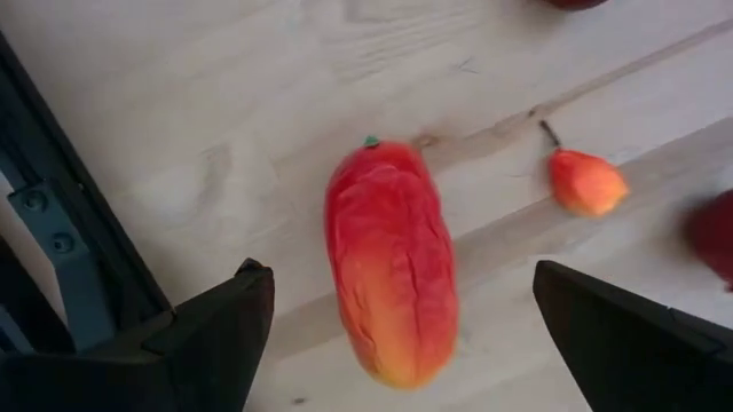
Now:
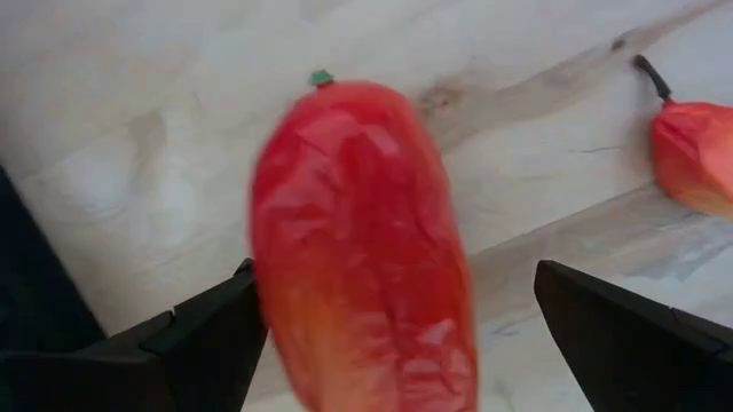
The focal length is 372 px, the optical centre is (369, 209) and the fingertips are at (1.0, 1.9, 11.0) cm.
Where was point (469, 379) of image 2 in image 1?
[454, 311]
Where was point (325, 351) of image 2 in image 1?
[374, 298]
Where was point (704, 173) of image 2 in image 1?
[576, 192]
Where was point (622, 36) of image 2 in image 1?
[534, 107]
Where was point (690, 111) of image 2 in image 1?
[569, 156]
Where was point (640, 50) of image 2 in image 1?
[545, 117]
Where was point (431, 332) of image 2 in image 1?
[435, 284]
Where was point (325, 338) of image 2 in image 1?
[375, 289]
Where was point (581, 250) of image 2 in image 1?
[513, 237]
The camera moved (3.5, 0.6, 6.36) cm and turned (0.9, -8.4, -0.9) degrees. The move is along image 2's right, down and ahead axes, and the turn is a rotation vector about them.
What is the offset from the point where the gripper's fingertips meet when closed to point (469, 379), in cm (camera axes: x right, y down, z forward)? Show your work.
In image 1: (454, 311)
Lens distortion: small
Without the rotation = (454, 311) rotated by (-0.9, 8.4, 0.9) degrees = (513, 324)
Disparity in y = 324 - 379 = -55 px
Pixels from centre = 324 - 209 = 115 px
Depth = (focal length · move down - pixels from centre · move ahead) / disparity = (372 · 0.6 - 115 · 6.36) / (-55) = (223.2 - 731.4) / (-55) = -508.2 / (-55) = 9.2 cm
Right of the camera = (x - centre x) · depth / focal length = (469 - 369) · 9.2 / 372 = 2.5 cm
Down from the camera = (y - centre y) · depth / focal length = (379 - 209) · 9.2 / 372 = 4.2 cm
Offset = (right, down, depth) - fingertips = (2.5, 4.2, 9.2) - (1.0, 1.9, 11.0) = (1.5, 2.3, -1.8) cm
Between the fingers? maybe
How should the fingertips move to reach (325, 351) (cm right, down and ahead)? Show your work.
In image 1: (374, 298)
Lens distortion: small
Without the rotation = (374, 298) rotated by (-0.9, 8.4, 0.9) degrees = (428, 306)
Disparity in x = 428 - 325 = 103 px
Pixels from centre = 428 - 369 = 59 px
Depth = (focal length · move right - pixels from centre · move ahead) / disparity = (372 · 3.5 - 59 · 6.36) / 103 = (1302 - 375.24) / 103 = 926.76 / 103 = 9.0 cm
Right of the camera = (x - centre x) · depth / focal length = (325 - 369) · 9.0 / 372 = -1.1 cm
Down from the camera = (y - centre y) · depth / focal length = (351 - 209) · 9.0 / 372 = 3.4 cm
Offset = (right, down, depth) - fingertips = (-1.1, 3.4, 9.0) - (1.0, 1.9, 11.0) = (-2.1, 1.5, -2.0) cm
Between the fingers? maybe
